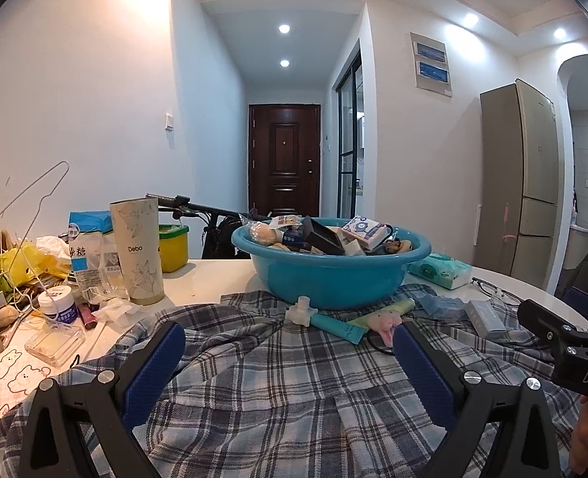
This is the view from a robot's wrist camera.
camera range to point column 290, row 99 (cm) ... 375.2
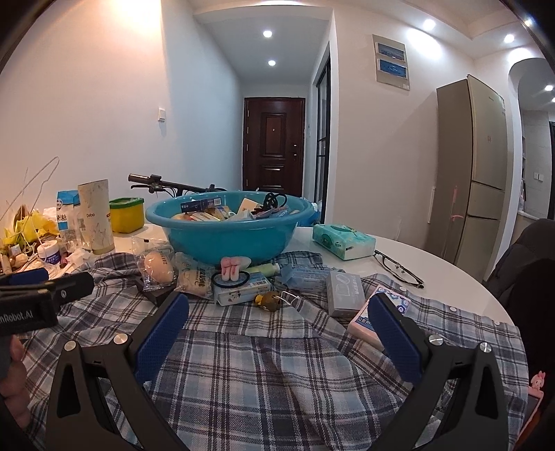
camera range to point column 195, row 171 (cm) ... 189.2
